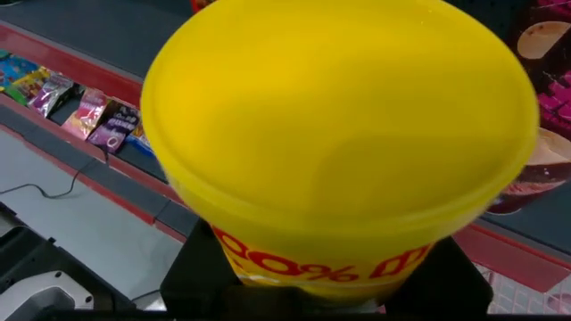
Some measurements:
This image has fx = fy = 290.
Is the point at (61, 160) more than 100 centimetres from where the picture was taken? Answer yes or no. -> yes
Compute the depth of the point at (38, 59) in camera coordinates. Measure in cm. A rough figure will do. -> 45 centimetres
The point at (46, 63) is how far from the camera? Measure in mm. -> 450 millimetres
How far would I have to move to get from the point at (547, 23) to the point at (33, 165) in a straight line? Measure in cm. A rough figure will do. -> 182 centimetres
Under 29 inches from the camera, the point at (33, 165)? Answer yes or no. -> no
